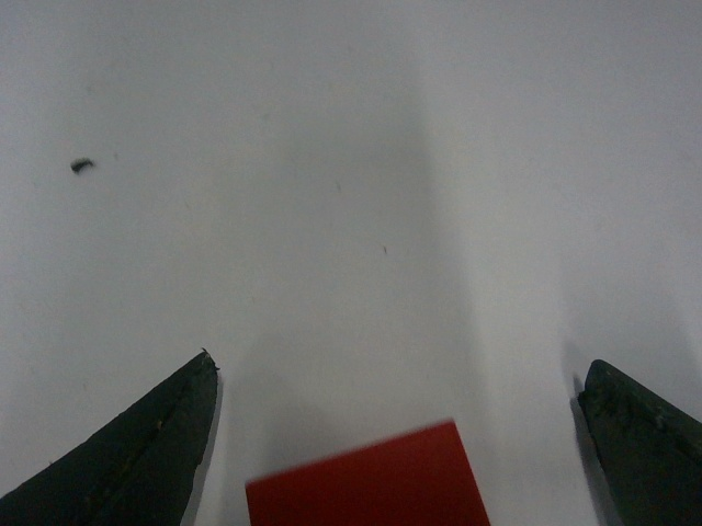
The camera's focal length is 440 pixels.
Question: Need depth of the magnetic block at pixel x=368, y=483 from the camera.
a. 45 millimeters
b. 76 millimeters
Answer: b

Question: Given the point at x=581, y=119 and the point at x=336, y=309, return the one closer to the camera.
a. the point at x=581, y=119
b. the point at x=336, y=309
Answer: b

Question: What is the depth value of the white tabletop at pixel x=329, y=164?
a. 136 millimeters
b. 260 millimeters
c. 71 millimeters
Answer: a

